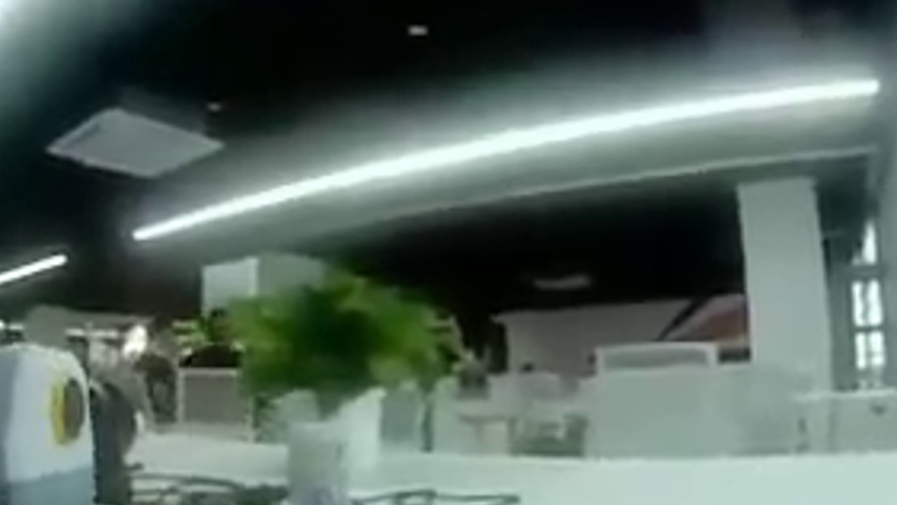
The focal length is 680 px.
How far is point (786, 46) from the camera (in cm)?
314.0
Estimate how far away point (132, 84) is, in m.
3.450
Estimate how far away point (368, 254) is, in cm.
535.0
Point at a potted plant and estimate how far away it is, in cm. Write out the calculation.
Location: (327, 340)
Endpoints: (270, 407), (443, 323)
Apparent size = √((443 - 270)² + (407 - 323)²) = 192 px
True size ≈ 28.6 cm
Distance = focal length × true size / apparent size = 680 × 28.6 / 192 = 101.3 cm
